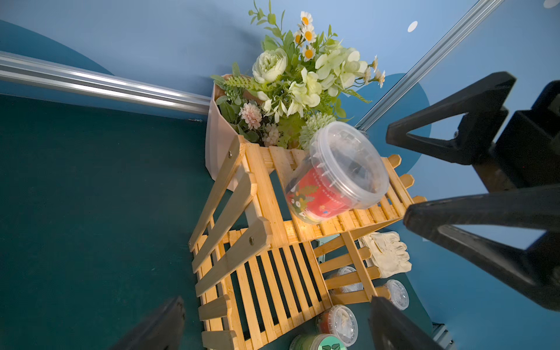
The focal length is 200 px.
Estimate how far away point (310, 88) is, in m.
0.252
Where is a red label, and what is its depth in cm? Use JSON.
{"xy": [316, 201], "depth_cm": 15.2}
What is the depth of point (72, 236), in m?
0.300
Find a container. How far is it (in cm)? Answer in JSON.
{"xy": [339, 180], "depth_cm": 12.7}
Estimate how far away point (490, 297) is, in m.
0.541
